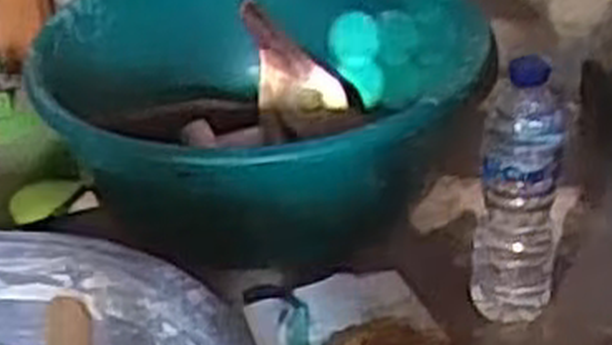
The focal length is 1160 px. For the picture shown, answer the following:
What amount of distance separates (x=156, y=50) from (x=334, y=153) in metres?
0.351

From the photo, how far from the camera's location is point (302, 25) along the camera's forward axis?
121.7 cm

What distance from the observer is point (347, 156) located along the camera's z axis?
95.5 centimetres

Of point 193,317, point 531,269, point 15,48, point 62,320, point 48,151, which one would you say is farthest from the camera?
point 15,48

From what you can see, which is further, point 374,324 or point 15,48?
point 15,48

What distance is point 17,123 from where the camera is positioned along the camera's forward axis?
1.143 metres

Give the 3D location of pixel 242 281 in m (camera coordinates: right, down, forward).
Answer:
(-0.057, 0.099, 1.058)

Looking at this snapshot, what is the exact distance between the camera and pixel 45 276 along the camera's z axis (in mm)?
835

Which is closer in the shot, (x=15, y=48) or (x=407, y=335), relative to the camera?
(x=407, y=335)

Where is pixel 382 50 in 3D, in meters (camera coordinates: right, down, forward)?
(0.080, -0.128, 1.226)

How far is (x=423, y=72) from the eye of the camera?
3.770 ft

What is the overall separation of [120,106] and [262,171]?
1.044 feet

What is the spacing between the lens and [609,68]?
114.3 cm

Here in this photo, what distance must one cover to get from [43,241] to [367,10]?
1.680ft

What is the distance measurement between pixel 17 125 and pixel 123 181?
224 millimetres

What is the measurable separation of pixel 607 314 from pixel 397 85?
13.99 inches

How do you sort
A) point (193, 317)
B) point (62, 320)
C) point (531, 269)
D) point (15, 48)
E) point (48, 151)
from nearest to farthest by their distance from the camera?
point (62, 320), point (193, 317), point (531, 269), point (48, 151), point (15, 48)

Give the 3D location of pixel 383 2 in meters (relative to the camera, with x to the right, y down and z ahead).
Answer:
(0.080, -0.176, 1.210)

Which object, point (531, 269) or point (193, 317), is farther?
point (531, 269)

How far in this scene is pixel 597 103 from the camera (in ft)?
3.892

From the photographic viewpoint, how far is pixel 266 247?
1.032 m

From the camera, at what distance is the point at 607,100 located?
3.835 feet

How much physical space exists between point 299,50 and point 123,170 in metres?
0.312
